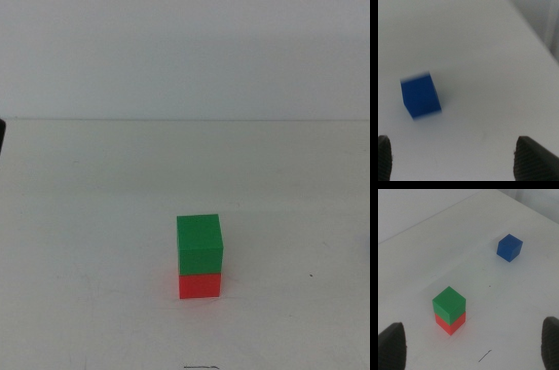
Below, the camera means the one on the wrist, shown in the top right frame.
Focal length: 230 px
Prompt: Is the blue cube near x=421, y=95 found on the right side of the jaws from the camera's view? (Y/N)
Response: N

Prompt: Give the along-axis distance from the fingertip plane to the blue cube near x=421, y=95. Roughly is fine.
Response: ~0.22 m

